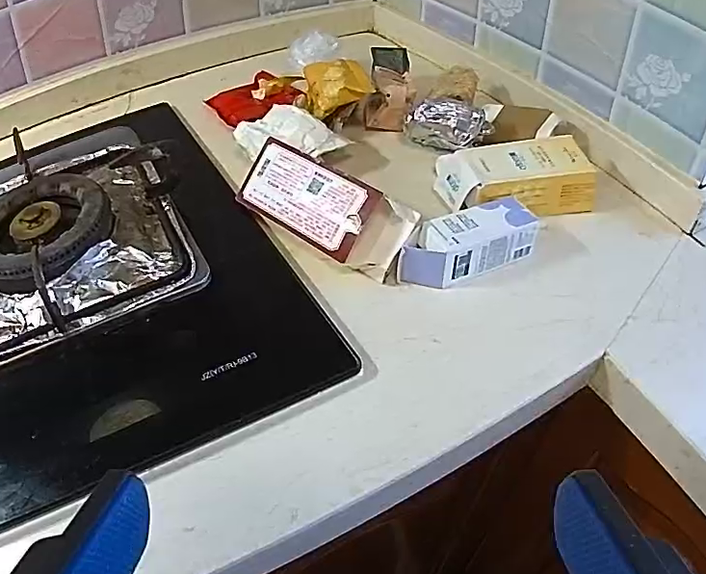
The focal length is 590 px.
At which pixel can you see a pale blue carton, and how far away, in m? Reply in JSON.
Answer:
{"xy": [473, 245], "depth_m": 0.409}

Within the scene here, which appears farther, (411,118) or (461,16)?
(461,16)

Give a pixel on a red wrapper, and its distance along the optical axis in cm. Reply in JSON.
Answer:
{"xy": [244, 101], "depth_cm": 59.2}

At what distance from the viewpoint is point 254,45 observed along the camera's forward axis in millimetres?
699

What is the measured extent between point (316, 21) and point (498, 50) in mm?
250

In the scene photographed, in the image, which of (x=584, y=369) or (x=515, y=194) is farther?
(x=515, y=194)

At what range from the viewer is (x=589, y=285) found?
1.413ft

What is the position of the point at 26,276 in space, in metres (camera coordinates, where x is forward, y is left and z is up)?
(0.377, 0.231, 0.010)

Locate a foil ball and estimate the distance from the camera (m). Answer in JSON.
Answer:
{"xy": [445, 121], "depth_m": 0.507}

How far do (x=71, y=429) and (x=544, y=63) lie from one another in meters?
0.54

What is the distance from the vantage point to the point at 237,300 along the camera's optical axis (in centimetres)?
40.2

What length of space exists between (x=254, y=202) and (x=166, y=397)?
0.18 meters

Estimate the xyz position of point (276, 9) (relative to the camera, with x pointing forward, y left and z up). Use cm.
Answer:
(69.5, 9.5, 35.4)

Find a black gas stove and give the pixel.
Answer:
(59, 286)

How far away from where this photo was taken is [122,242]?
1.407 ft

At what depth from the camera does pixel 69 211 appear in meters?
0.43

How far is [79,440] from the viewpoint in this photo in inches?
12.62

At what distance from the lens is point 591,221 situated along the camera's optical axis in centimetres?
48.5

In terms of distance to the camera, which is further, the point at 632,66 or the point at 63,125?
the point at 63,125

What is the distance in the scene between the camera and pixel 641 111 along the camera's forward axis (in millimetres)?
487

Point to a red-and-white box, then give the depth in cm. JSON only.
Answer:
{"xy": [309, 195], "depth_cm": 43.5}

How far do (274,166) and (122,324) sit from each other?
0.17 m

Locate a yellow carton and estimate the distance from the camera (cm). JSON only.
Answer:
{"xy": [528, 171], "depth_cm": 46.3}
